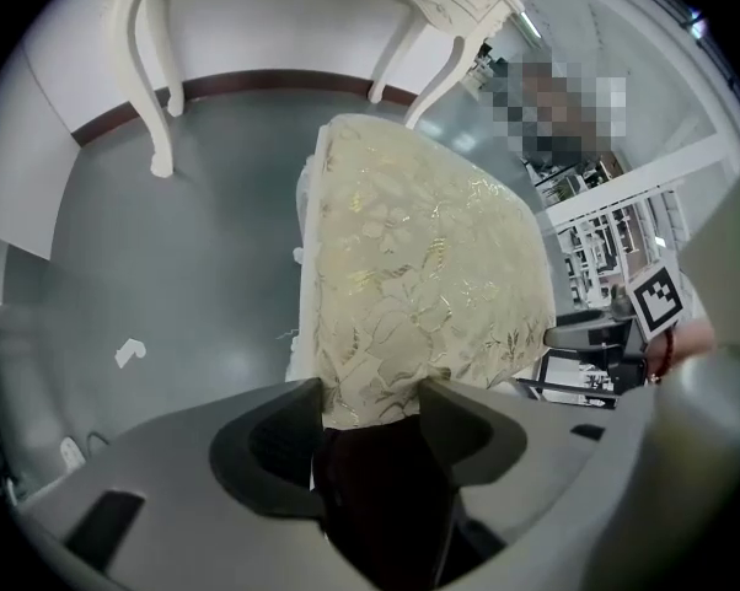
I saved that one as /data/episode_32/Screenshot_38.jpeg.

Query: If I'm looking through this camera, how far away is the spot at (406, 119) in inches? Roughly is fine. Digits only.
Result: 24
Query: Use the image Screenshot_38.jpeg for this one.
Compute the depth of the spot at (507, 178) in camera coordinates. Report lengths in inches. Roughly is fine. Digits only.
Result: 50
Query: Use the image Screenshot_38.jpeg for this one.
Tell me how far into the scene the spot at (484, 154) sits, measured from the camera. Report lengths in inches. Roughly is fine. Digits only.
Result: 47
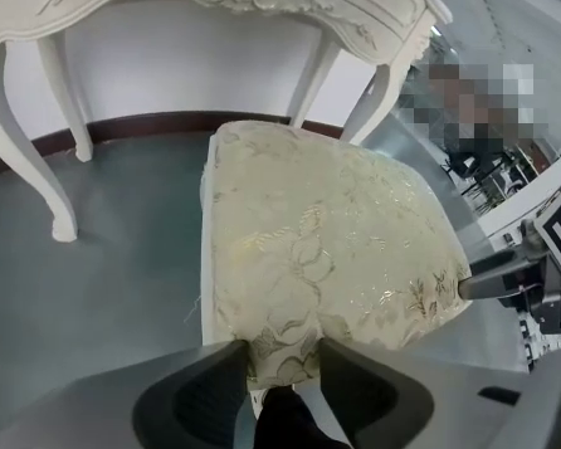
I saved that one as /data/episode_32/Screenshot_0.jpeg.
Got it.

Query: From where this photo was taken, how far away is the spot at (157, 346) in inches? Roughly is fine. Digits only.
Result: 14
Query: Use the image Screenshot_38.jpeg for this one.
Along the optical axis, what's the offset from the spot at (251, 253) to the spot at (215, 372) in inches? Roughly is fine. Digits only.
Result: -3
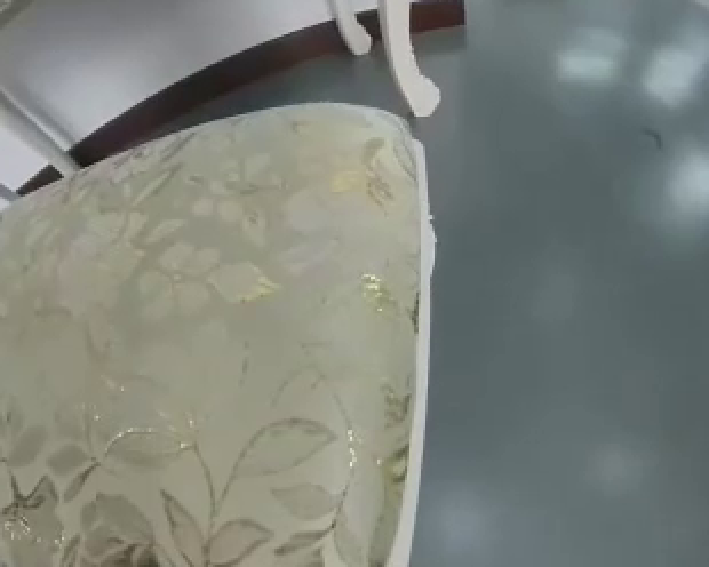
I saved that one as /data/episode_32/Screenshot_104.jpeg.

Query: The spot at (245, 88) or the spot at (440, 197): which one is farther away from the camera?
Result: spot at (245, 88)
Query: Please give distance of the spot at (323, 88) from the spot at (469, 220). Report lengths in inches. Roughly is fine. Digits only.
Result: 23
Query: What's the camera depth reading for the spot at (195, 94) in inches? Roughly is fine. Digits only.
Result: 39
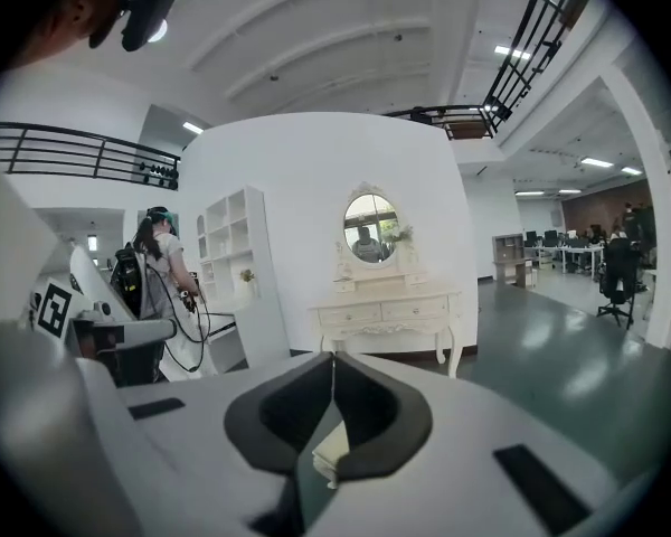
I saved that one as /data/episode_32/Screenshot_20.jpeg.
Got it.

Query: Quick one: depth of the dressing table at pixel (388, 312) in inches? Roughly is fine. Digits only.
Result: 39
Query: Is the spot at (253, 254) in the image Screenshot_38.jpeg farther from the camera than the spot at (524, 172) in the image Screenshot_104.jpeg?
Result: no
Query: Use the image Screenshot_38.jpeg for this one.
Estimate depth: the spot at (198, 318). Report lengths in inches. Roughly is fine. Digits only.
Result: 13
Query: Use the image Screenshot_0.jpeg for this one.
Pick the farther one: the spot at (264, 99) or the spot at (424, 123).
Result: spot at (424, 123)
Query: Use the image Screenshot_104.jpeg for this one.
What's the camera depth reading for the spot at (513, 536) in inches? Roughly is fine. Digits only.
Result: 14
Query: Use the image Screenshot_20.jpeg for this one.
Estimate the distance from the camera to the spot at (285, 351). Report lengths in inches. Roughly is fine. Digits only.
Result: 67
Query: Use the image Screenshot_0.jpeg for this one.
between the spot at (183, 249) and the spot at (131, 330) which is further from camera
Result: spot at (183, 249)
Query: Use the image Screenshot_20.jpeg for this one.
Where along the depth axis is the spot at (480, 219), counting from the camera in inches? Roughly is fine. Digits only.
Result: 117
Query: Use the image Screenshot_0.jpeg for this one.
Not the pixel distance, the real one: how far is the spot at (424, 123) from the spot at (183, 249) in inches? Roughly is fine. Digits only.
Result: 225
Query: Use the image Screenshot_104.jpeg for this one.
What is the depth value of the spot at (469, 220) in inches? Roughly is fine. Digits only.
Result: 25
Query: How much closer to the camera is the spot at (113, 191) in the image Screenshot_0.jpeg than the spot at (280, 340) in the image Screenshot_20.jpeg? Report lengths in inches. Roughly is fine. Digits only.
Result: 44
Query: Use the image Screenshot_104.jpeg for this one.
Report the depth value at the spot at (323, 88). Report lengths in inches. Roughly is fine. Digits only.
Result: 37
